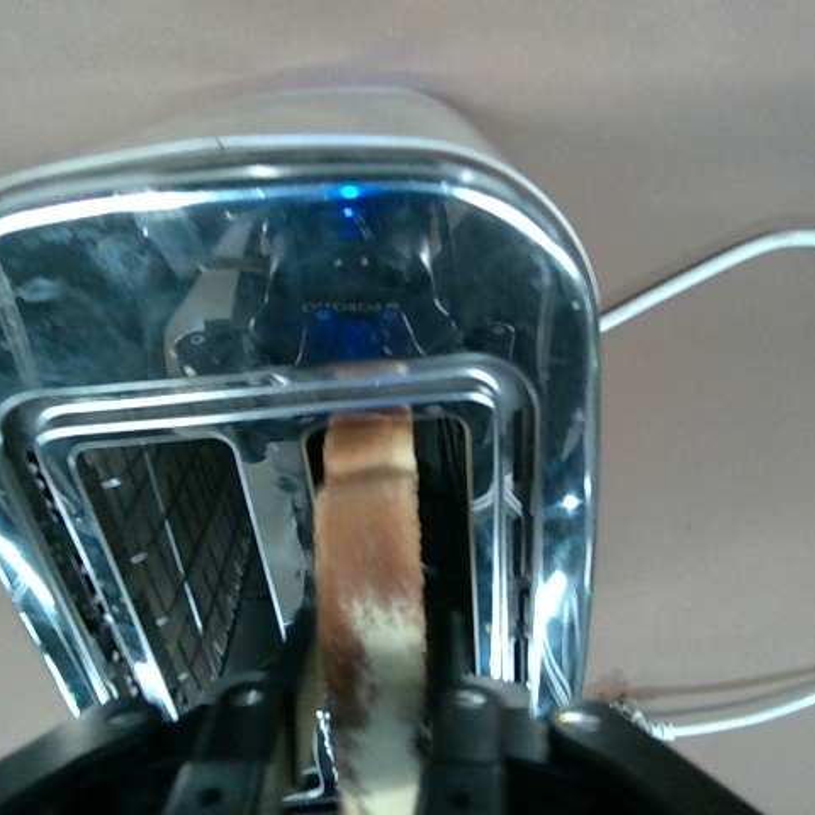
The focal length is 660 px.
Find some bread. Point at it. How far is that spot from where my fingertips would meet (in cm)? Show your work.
Where the fingertips would meet: pixel (380, 649), depth ≈ 16.4 cm
Bread: pixel (369, 576), depth ≈ 12.1 cm
Forward = object depth - fingertip depth = 12.1 - 16.4 = -4.3 cm
Right of the fingertips ≈ 0.1 cm
Down from the fingertips ≈ -2.9 cm
Total distance = √(forward² + right² + down²) = √((-4.3)² + 0.1² + (-2.9)²) = 5.2 cm
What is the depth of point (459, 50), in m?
0.268
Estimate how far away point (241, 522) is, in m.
0.230
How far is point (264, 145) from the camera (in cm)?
12.4
